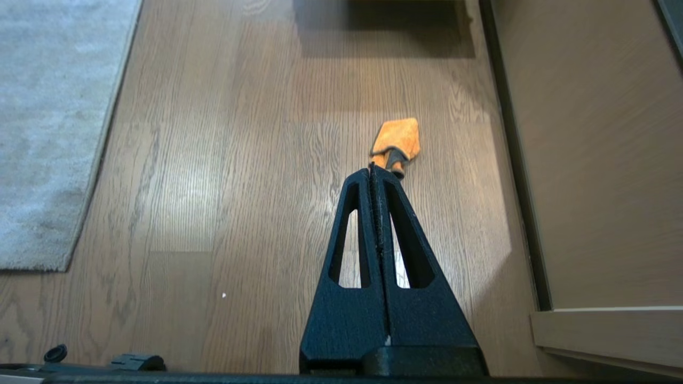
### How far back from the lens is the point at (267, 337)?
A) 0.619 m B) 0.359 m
A

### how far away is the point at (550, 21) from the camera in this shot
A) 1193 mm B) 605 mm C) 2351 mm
B

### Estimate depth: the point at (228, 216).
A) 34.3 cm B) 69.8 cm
B

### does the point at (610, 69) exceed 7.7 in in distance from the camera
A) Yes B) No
A

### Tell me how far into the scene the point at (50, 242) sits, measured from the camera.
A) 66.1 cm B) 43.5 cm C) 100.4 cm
A

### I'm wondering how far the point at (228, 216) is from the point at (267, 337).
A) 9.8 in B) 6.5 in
A

